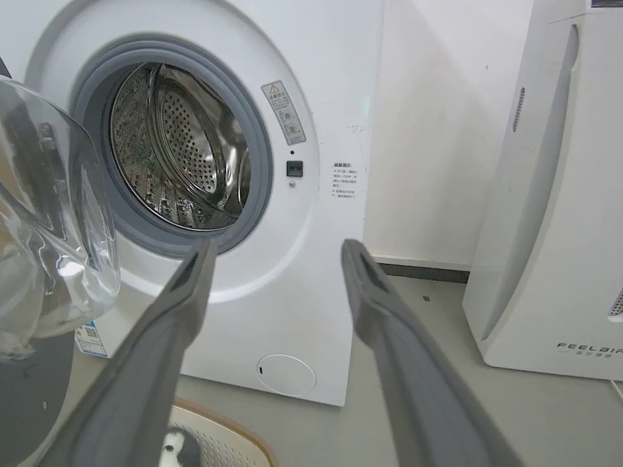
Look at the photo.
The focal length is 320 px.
Prompt: Need depth of the white FEELBIRD appliance seen at (x=592, y=195) from the camera. Use cm. No need to be exact. Answer in JSON.
Response: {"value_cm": 53}

Prompt: In this picture, how far from the camera is the machine seen at (x=326, y=85), in cm? No need to be exact. Answer in JSON.
Response: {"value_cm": 37}

Prompt: Compute the depth of the spot at pixel (x=331, y=418) in camera coordinates. Use cm. No need to be exact. Answer in JSON.
Response: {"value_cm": 62}

Prompt: If you stretched a string from the machine seen at (x=326, y=85) straight to the white FEELBIRD appliance seen at (x=592, y=195), how long would it be, in cm? No need to be exact. Answer in JSON.
Response: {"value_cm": 46}

